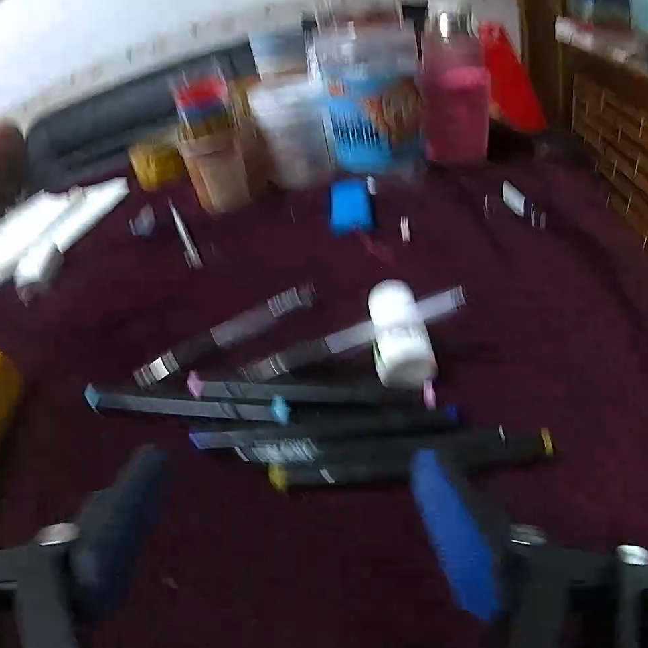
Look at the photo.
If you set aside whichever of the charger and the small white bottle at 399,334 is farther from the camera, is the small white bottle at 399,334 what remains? yes
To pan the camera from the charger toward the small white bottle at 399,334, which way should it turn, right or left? right
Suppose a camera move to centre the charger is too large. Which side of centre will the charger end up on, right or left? right
